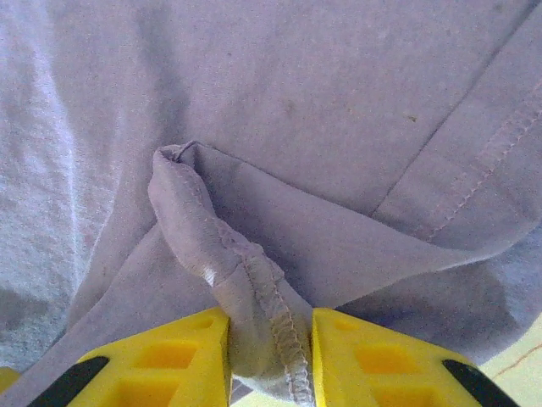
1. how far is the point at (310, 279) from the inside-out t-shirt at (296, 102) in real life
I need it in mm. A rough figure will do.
62 mm
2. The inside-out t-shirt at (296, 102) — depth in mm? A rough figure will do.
119 mm
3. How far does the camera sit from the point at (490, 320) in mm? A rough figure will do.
97 mm
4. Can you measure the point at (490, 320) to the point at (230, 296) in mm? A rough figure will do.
77 mm
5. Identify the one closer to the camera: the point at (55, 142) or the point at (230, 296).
the point at (230, 296)
